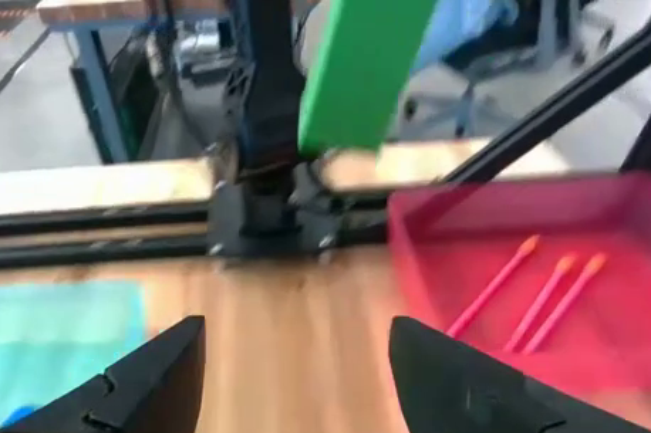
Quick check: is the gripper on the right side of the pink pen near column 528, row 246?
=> No
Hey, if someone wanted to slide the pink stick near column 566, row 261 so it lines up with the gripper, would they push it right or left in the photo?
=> left
